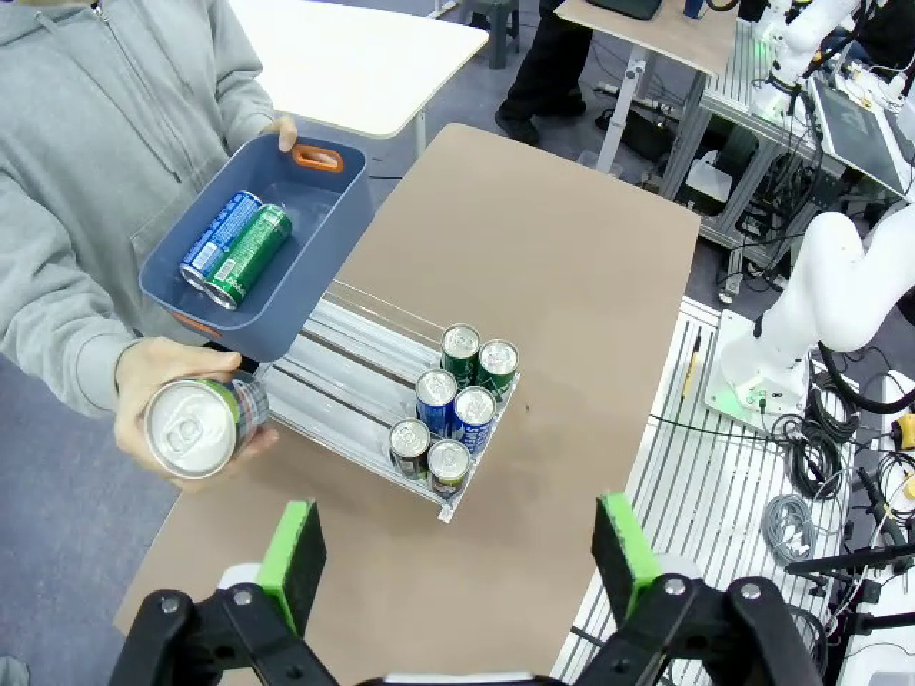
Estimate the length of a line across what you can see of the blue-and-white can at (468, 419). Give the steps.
Actual size: about 4.7 cm
Edge pixels: (454, 418), (493, 422)
Size in the image = sqrt((493 - 454)^2 + (422 - 418)^2) = 39 px
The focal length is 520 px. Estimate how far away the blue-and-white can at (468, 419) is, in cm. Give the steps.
Distance = focal length * actual size / size in the image = 520 * 4.7 / 39 = 62.7 cm
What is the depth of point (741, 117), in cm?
147.6
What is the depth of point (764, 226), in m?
1.943
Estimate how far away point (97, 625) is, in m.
1.265
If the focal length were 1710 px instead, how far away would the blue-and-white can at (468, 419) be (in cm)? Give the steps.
Distance = focal length * actual size / size in the image = 1710 * 4.7 / 39 = 206.1 cm
